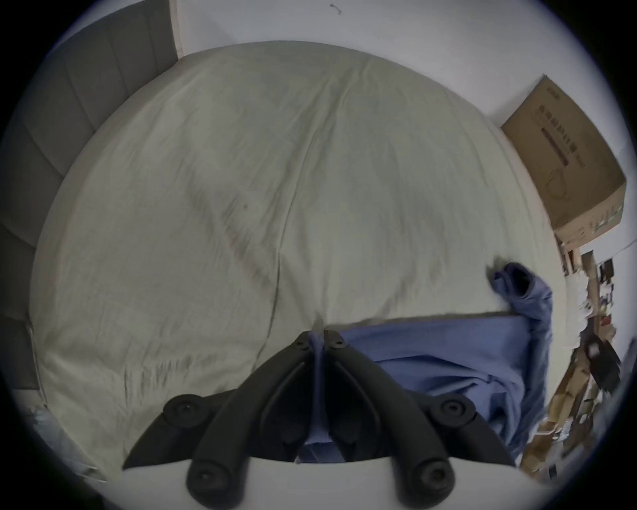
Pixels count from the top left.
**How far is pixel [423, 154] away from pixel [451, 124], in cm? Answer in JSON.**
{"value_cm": 21.0}

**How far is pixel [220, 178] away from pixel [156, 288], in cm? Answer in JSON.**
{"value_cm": 10.2}

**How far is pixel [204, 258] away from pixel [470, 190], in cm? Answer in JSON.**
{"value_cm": 31.0}

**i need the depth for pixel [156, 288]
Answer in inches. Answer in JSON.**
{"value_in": 4.1}

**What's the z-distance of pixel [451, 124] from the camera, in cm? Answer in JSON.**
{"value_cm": 26.1}

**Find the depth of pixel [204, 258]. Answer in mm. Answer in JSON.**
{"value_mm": 117}

